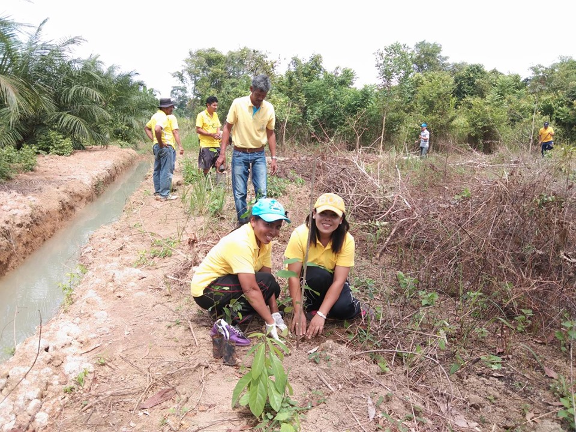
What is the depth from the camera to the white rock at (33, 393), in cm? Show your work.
Edge pixels: (26, 397), (42, 391)
Real span parallel to the image plane: about 9.2 cm
Span in the image = sqrt((42 - 26)^2 + (397 - 391)^2) = 17 px
Focal length: about 400 px
Distance from the camera = focal length * real span / span in the image = 400 * 9.2 / 17 = 216.5 cm
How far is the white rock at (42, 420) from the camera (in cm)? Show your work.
Edge pixels: (39, 411), (39, 429)
Real span parallel to the image plane: about 9.0 cm
Span in the image = 429 - 411 = 18 px
Distance from the camera = focal length * real span / span in the image = 400 * 9.0 / 18 = 200.0 cm
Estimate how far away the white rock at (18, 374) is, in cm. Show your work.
Edge pixels: (8, 372), (26, 372)
Real span parallel to the image plane: about 10.6 cm
Span in the image = 26 - 8 = 18 px
Distance from the camera = focal length * real span / span in the image = 400 * 10.6 / 18 = 235.6 cm
